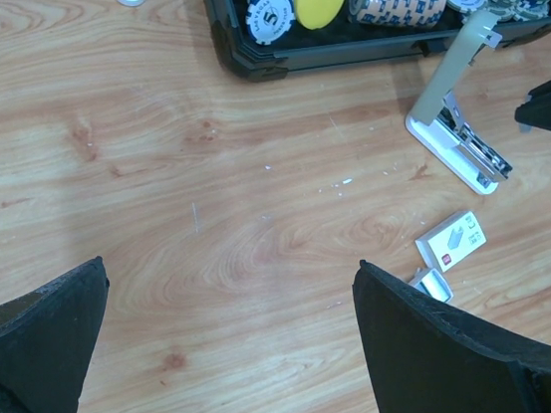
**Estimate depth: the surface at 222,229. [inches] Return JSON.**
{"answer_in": 12.7}

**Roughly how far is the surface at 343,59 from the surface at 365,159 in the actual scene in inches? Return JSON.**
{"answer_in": 3.3}

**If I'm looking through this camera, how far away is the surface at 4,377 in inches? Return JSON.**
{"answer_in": 3.0}

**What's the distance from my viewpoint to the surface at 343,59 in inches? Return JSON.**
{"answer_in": 13.6}

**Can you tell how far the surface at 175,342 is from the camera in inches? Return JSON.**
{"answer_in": 11.7}

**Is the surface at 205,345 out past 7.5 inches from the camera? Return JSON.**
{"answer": true}

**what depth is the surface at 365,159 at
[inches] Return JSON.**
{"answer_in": 14.8}

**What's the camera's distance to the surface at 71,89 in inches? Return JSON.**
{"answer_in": 11.7}

